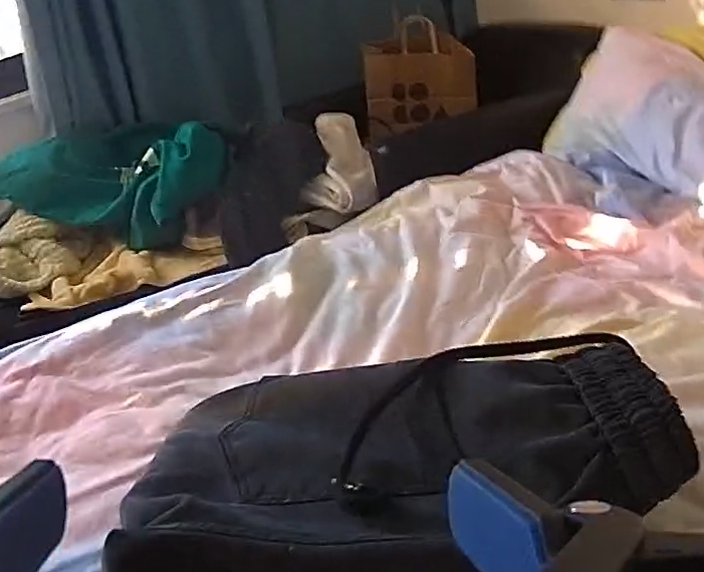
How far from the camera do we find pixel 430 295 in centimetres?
79.9

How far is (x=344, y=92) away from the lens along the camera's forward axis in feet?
6.61

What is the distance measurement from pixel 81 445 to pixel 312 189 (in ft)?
3.38

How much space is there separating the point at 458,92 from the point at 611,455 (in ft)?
5.29

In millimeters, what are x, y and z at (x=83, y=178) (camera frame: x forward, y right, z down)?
(1675, -631, -261)

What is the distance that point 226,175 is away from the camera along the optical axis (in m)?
1.59

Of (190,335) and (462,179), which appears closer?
(190,335)

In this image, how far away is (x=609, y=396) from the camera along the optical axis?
1.330 ft

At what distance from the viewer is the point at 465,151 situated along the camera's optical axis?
1399 millimetres

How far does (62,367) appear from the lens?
0.75 metres

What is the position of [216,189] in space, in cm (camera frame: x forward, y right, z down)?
(157.3, -28.9, -21.0)

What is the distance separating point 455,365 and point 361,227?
561 mm

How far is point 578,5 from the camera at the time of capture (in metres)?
1.81

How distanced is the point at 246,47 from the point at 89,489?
1528mm

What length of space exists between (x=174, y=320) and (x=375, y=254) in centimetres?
25.1

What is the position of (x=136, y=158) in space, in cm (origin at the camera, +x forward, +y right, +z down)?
(178.6, -53.4, -32.3)

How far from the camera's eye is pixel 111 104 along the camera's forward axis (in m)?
1.77

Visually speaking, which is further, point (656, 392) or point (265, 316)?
point (265, 316)

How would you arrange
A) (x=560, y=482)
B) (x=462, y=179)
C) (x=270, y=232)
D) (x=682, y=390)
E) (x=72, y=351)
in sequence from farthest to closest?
(x=270, y=232) → (x=462, y=179) → (x=72, y=351) → (x=682, y=390) → (x=560, y=482)

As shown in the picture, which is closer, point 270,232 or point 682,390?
point 682,390

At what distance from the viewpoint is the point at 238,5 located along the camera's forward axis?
183.8 cm

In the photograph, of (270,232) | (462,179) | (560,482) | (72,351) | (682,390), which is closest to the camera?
(560,482)

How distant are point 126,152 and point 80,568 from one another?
4.770ft
